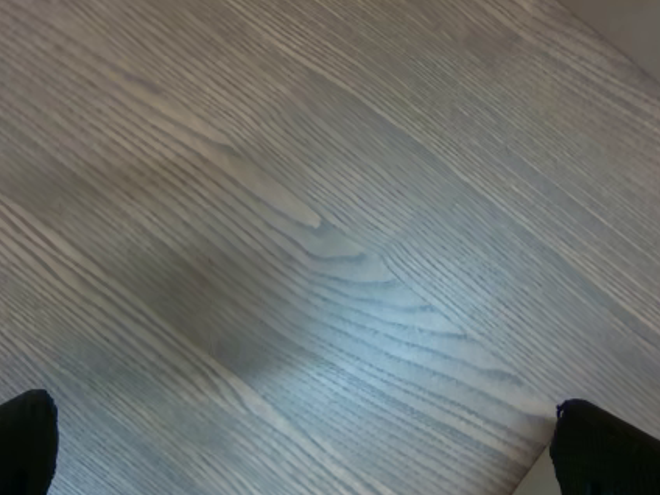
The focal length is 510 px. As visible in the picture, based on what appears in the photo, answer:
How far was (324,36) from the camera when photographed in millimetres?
374

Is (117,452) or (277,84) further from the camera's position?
(277,84)

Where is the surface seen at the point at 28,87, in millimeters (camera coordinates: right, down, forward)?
(-210, -111, 340)

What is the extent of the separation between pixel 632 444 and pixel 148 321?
31.4cm

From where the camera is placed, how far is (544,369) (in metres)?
0.378

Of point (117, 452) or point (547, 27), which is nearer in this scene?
point (117, 452)

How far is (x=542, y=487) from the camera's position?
343mm

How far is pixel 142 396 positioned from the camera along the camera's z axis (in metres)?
0.336

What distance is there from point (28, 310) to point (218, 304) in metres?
0.126

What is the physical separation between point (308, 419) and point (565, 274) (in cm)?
21.8

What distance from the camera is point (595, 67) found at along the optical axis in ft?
1.320

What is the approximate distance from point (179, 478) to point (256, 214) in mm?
186

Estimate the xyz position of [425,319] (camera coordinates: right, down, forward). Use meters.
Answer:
(0.068, 0.052, 0.368)

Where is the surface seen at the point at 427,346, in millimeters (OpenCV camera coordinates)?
(69, 71, 367)

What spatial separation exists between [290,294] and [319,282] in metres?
0.023

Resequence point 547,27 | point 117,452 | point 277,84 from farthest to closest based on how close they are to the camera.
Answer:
point 547,27 > point 277,84 > point 117,452

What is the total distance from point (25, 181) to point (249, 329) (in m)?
0.184

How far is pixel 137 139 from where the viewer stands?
349mm

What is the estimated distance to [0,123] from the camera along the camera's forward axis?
1.102 feet

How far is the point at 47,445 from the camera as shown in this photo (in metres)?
0.092

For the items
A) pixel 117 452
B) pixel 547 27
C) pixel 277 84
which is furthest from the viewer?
pixel 547 27

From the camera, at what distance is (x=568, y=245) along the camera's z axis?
388 mm
